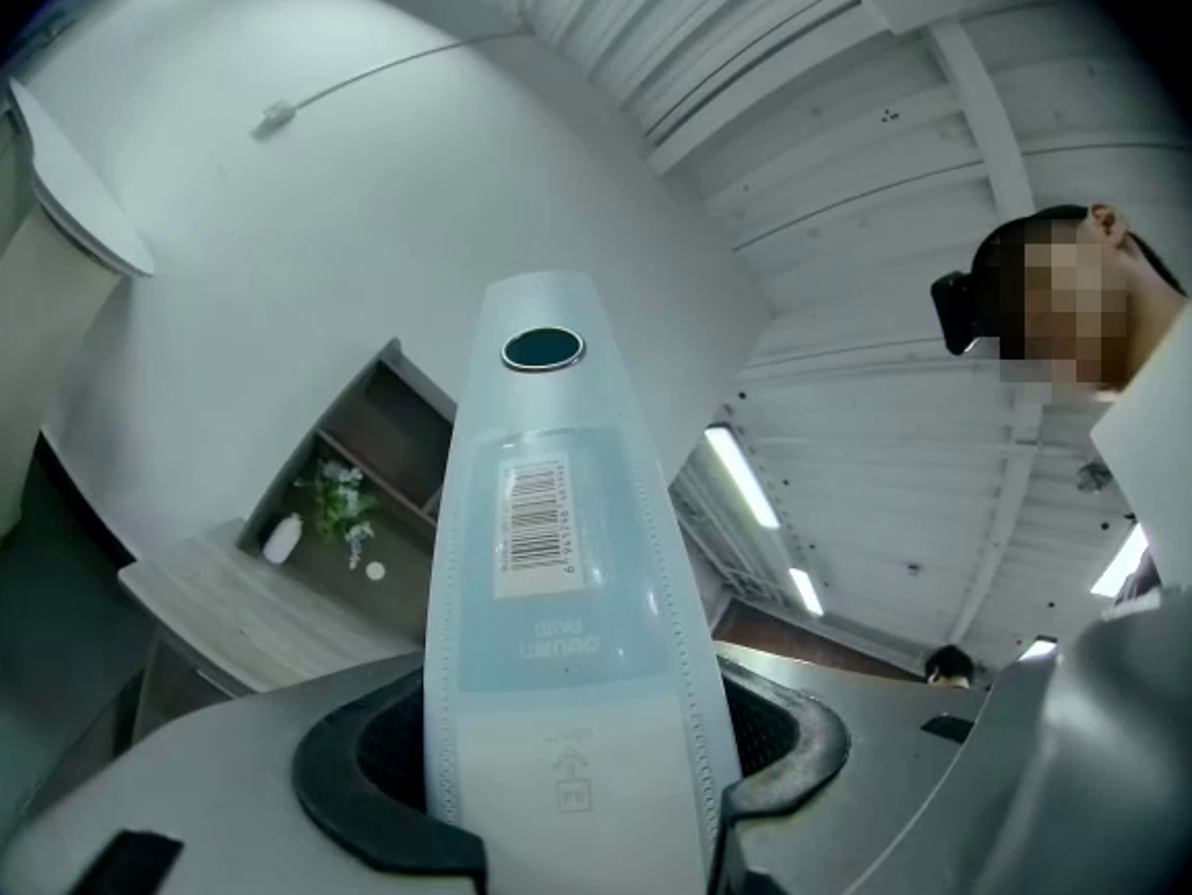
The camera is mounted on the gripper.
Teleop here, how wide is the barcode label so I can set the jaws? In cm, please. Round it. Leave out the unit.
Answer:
2
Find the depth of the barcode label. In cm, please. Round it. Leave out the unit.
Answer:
9
